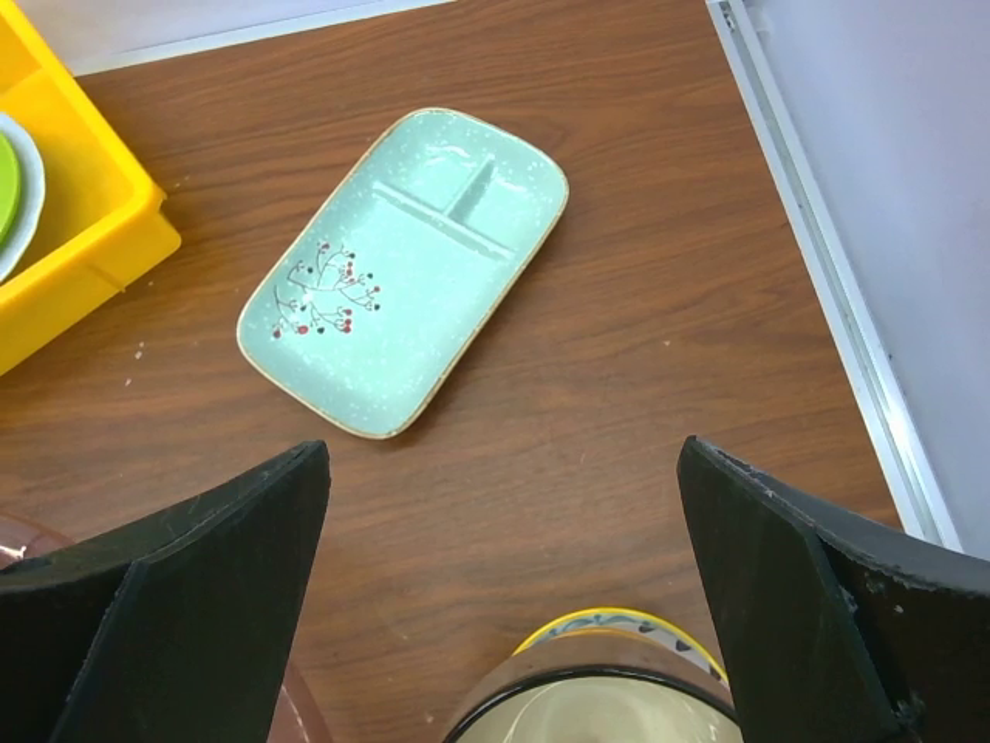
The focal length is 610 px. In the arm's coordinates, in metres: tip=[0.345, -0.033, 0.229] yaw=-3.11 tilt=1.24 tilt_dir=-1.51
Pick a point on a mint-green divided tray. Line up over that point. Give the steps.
Mint-green divided tray: pixel (379, 294)
Going straight down, the gripper lands at: (533, 543)
Gap right in the image ≈ -0.096 m
Gap up in the image ≈ 0.153 m
Image right, in the arm's axes = (cos(yaw), sin(yaw)) = (cos(-3.11), sin(-3.11)) = (-1.000, -0.032)
Image up, in the arm's axes = (-sin(yaw), cos(yaw)) = (0.032, -1.000)
Move = gap right * image right + gap up * image up = -0.096 * (-1.000, -0.032) + 0.153 * (0.032, -1.000) = (0.101, -0.150) m
Goal = tip + move = (0.345, -0.033) + (0.101, -0.150) = (0.446, -0.183) m
Length of the move = sqrt(0.101^2 + (-0.150)^2) = 0.181 m
Already lined up (within 0.02 m)? 0.181 >= 0.02, so no
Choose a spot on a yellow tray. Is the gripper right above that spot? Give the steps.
Yellow tray: pixel (104, 232)
Going straight down, the gripper lands at: (533, 543)
Gap right in the image ≈ -0.250 m
Gap up in the image ≈ 0.171 m
Image right, in the arm's axes = (cos(yaw), sin(yaw)) = (cos(-3.11), sin(-3.11)) = (-1.000, -0.032)
Image up, in the arm's axes = (-sin(yaw), cos(yaw)) = (0.032, -1.000)
Move = gap right * image right + gap up * image up = -0.250 * (-1.000, -0.032) + 0.171 * (0.032, -1.000) = (0.255, -0.163) m
Goal = tip + move = (0.345, -0.033) + (0.255, -0.163) = (0.600, -0.196) m
Length of the move = sqrt(0.255^2 + (-0.163)^2) = 0.303 m
Lined up (within 0.02 m)? 0.303 >= 0.02, so no
